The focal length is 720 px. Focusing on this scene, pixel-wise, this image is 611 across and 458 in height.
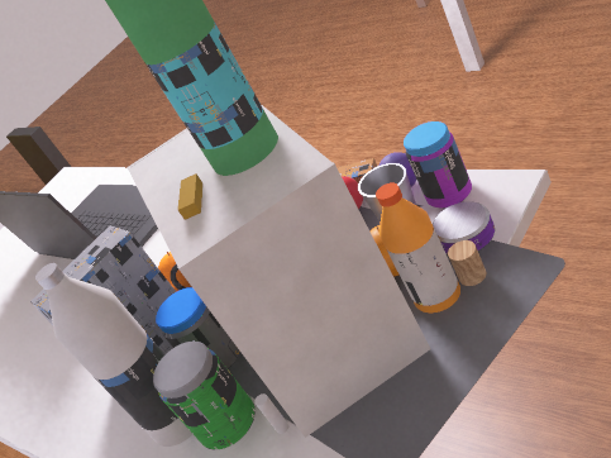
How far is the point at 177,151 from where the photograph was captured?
960 mm

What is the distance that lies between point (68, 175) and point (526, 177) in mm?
1270

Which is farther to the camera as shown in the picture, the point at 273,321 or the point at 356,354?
the point at 356,354

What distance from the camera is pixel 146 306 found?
1.103 m

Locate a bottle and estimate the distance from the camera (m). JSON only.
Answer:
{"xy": [111, 351], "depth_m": 0.896}

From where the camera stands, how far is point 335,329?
85.8 cm

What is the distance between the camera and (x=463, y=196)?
3.664ft

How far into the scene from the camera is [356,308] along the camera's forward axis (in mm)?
856

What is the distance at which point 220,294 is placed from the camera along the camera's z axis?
0.774 meters

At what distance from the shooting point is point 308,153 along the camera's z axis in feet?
2.633

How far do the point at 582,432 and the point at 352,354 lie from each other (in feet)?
3.574

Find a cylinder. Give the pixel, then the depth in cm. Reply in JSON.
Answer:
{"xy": [271, 414], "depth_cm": 91.2}

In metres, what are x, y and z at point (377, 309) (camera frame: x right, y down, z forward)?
(0.086, 0.096, 0.869)

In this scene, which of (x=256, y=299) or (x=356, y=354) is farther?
(x=356, y=354)

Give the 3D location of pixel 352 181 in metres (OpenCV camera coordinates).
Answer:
(0.077, -0.078, 1.200)

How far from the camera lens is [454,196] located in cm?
111.1

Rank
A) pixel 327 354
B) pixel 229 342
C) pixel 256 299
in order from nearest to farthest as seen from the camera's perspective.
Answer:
pixel 256 299 < pixel 327 354 < pixel 229 342

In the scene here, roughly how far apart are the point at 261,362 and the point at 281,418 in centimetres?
12.9

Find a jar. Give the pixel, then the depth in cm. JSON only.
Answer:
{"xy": [194, 325], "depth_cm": 101.5}

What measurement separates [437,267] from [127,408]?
0.450 meters
